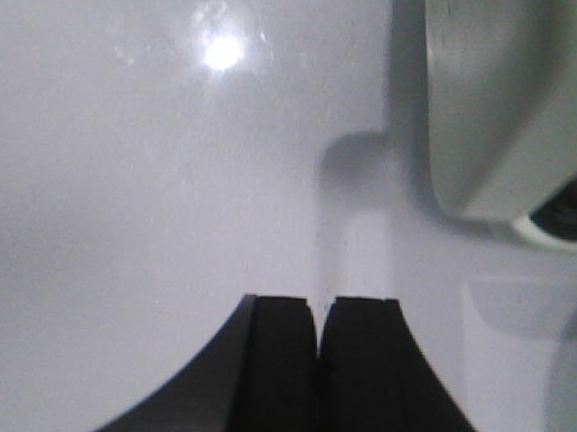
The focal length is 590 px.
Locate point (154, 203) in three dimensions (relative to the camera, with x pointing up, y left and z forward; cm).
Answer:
(0.7, 7.4, 33.6)

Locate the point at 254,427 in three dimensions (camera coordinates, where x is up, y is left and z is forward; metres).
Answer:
(-0.028, 0.004, 0.079)

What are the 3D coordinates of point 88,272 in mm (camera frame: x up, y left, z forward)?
(-30, 106, 325)

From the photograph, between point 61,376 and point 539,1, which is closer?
point 539,1

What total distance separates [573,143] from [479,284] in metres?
0.188

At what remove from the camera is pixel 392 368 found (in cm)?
9.2

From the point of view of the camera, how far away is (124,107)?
34.7 centimetres

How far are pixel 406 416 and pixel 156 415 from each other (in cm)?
3.3

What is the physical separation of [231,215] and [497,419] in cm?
18.2

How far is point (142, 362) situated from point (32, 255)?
0.082 metres

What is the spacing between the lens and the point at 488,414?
318 mm

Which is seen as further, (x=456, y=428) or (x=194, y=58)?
(x=194, y=58)

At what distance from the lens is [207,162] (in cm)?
34.3

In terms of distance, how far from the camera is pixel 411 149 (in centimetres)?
35.3

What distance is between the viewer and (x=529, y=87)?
14.3 cm

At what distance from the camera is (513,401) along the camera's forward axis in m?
0.320

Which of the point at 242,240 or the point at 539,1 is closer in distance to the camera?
the point at 539,1

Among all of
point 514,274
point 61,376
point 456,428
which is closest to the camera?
point 456,428

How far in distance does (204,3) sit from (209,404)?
0.329m

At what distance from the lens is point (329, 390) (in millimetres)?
88

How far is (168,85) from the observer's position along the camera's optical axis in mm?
352

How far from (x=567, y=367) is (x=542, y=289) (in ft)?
0.144

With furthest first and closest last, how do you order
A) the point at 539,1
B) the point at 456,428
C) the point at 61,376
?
the point at 61,376 → the point at 539,1 → the point at 456,428
